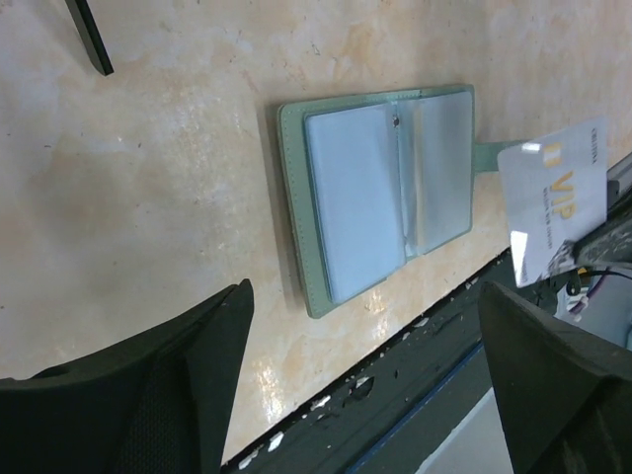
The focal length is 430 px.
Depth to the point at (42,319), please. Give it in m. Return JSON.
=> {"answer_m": 0.16}
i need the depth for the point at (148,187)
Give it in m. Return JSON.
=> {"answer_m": 0.17}
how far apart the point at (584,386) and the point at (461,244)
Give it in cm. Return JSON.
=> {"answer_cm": 25}
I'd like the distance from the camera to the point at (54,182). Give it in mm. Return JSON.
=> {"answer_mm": 150}
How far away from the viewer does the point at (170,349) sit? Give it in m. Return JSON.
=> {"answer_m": 0.09}
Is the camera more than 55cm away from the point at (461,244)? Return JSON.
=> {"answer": false}
